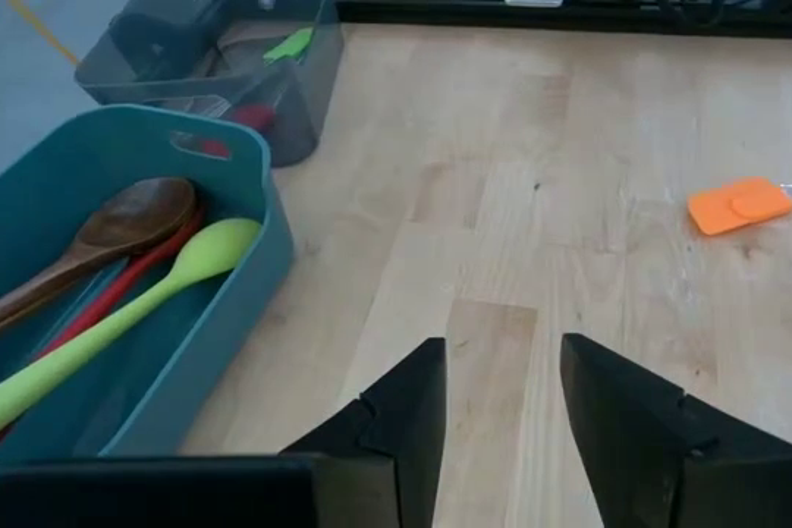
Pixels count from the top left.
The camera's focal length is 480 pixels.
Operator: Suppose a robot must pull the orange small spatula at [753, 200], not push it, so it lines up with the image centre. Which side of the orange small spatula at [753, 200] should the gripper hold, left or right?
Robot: Left.
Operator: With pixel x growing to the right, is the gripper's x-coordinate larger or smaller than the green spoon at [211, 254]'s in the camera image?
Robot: Larger.
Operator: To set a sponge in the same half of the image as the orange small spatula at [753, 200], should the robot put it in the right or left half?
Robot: Right.
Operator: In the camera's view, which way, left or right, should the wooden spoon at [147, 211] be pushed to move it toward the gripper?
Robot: Right.
